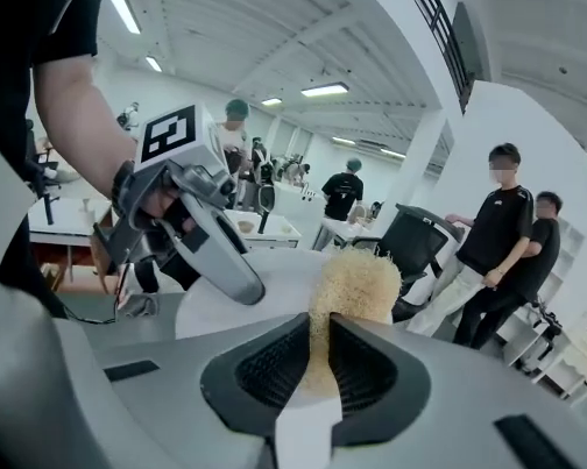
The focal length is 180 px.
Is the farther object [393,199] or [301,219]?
[301,219]

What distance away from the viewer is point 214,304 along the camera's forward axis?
0.14 metres

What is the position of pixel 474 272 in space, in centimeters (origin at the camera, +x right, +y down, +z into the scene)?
(115.5, 27.5, 77.0)

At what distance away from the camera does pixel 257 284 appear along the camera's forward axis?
14.0cm

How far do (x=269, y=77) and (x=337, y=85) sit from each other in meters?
1.91

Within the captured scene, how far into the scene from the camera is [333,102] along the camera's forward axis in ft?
10.72

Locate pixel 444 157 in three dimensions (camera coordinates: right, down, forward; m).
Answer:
(3.495, -1.809, 2.974)

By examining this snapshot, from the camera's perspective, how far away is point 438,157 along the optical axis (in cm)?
318.2

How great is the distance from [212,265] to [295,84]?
4243mm

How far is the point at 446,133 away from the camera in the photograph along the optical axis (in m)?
1.85

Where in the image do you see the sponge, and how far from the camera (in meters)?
[351,278], 0.108 meters

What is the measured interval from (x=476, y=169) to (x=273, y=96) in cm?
485.3

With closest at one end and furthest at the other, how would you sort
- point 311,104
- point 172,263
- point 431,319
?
point 172,263, point 431,319, point 311,104

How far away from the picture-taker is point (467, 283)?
0.81 meters

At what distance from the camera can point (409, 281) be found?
3.109ft

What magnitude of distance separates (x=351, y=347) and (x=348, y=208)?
2.16 m

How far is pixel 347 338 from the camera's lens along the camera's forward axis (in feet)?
0.27

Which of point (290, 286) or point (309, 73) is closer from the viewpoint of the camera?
point (290, 286)
